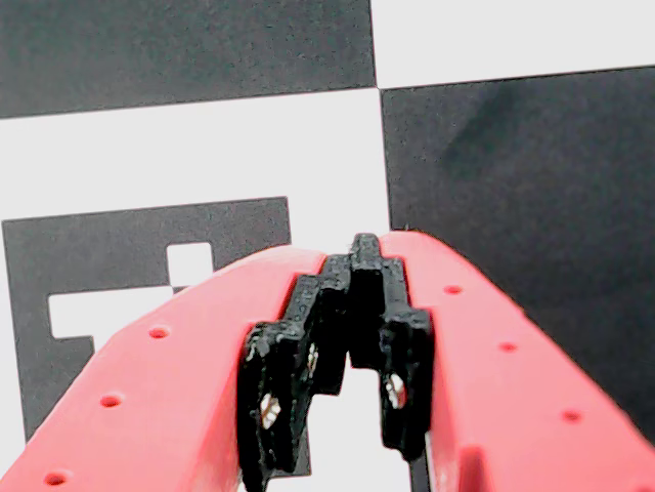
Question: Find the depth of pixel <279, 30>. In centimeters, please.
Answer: approximately 8.0 centimeters

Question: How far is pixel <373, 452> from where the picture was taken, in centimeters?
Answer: approximately 8.4 centimeters

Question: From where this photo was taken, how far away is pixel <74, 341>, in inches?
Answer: approximately 3.2 inches

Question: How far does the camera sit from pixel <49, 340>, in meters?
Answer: approximately 0.082 meters

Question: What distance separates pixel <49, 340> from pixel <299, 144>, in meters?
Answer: approximately 0.040 meters

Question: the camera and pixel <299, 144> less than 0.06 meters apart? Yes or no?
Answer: no

